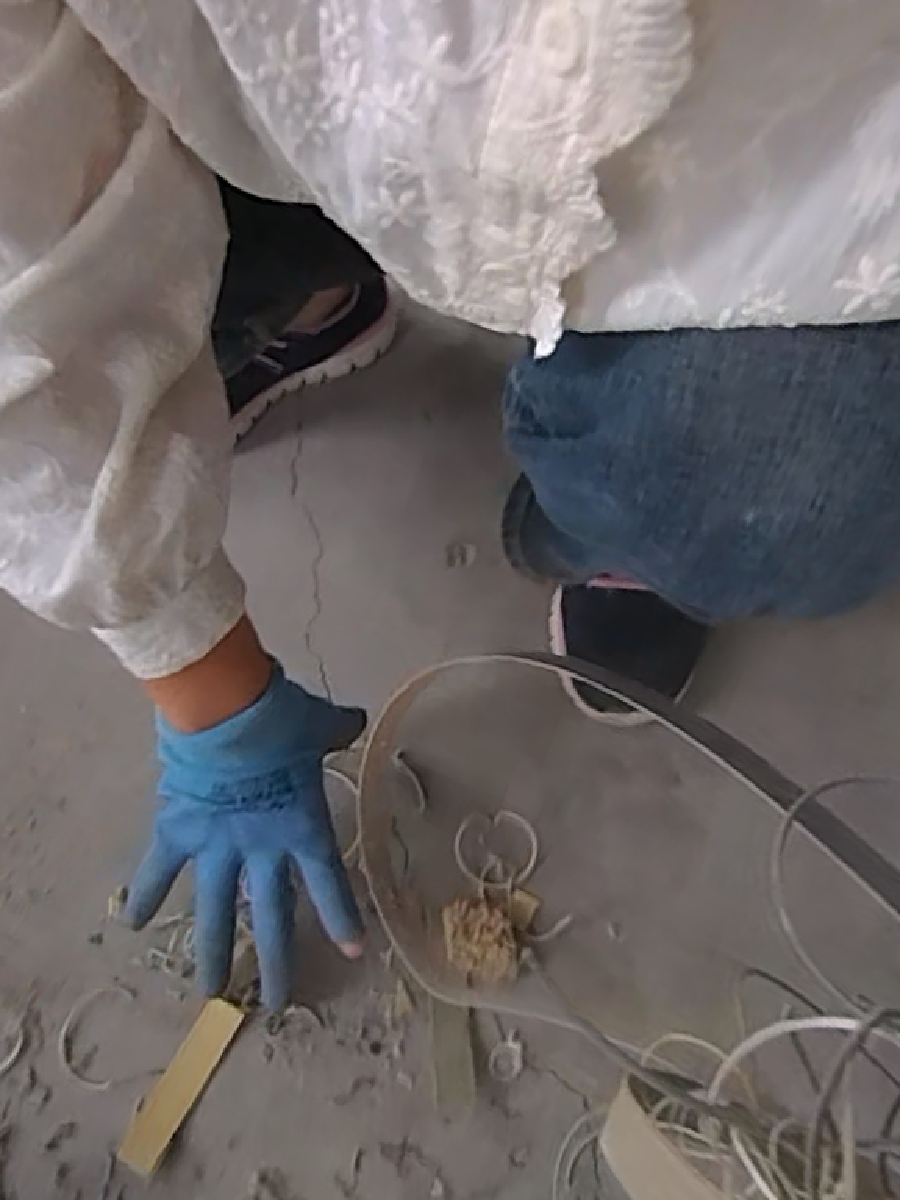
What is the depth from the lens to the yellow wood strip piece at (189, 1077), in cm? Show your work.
Edges: (228, 1001), (129, 1170)
True size across the line of sight: about 10.6 cm
Apparent size = sqrt((228 - 129)^2 + (1170 - 1001)^2) = 196 px
Focal length: about 920 px
Depth = focal length * true size / apparent size = 920 * 10.6 / 196 = 49.8 cm
